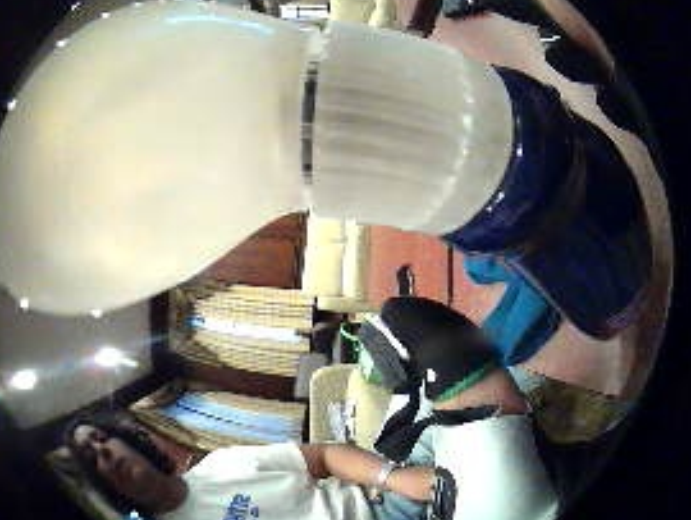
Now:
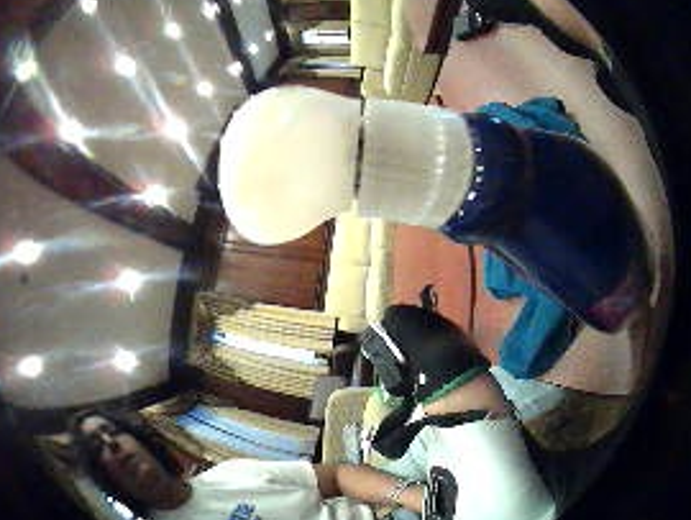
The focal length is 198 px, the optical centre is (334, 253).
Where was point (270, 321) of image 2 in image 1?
[248, 302]
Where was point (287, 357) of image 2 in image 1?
[268, 337]
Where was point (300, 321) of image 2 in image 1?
[279, 301]
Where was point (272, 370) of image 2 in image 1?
[253, 351]
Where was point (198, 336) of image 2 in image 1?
[178, 324]
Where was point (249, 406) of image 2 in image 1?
[234, 388]
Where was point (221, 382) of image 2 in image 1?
[204, 368]
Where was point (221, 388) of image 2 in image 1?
[205, 373]
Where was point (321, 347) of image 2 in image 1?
[300, 325]
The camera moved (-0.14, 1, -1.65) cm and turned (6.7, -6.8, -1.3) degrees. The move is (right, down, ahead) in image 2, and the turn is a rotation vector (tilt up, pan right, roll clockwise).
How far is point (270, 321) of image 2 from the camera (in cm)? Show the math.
Match in image 1: (248, 302)
Lens distortion: small
With the camera's turn undone = (248, 302) rotated by (-6.7, 6.8, 1.3) degrees = (271, 323)
Disparity in y = 323 - 321 = 2 px, too small to triangulate
Estimated depth ≈ 333.8 cm
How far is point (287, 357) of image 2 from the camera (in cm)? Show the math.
Match in image 1: (268, 337)
Lens distortion: too large to triangulate
Estimated depth ≈ 316.8 cm
